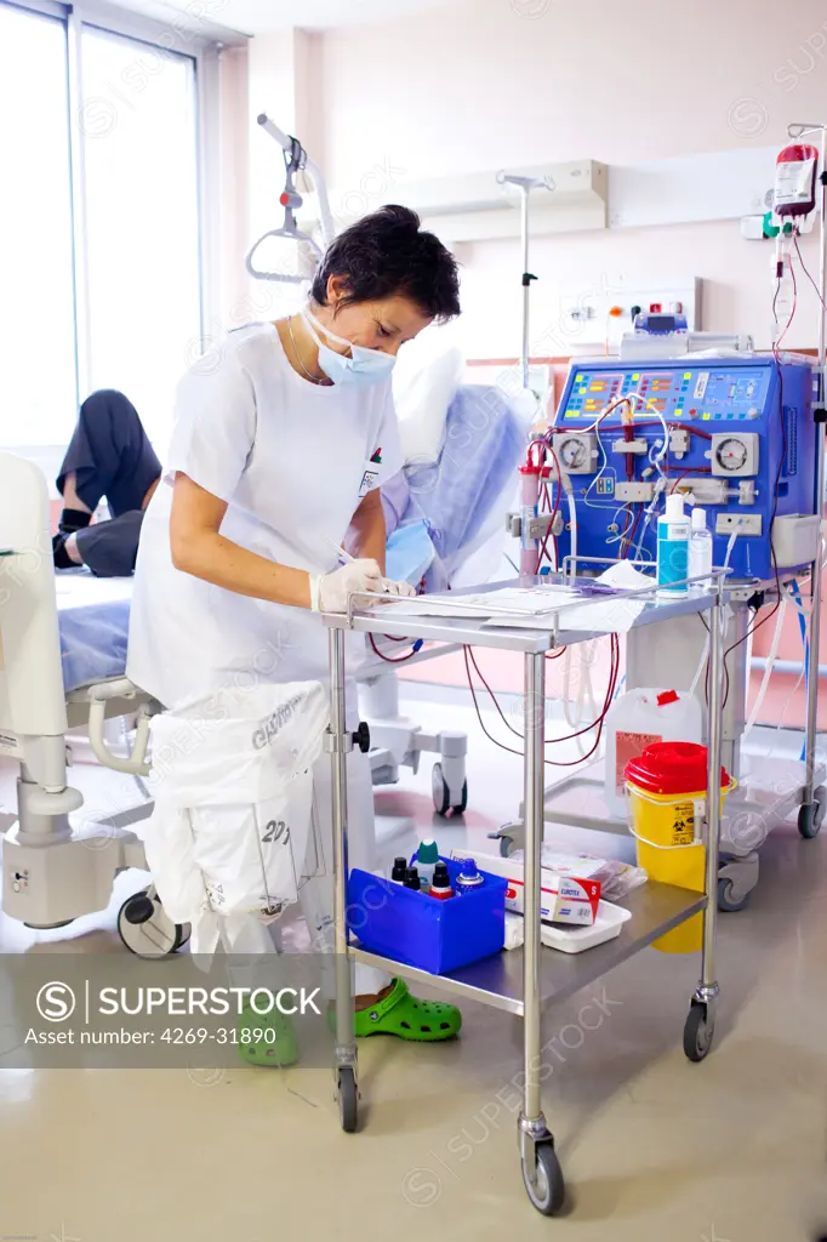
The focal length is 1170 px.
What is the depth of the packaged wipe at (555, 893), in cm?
177.2
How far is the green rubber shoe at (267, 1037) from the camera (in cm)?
198.3
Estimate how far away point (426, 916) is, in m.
1.733
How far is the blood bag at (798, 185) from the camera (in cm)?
278.3
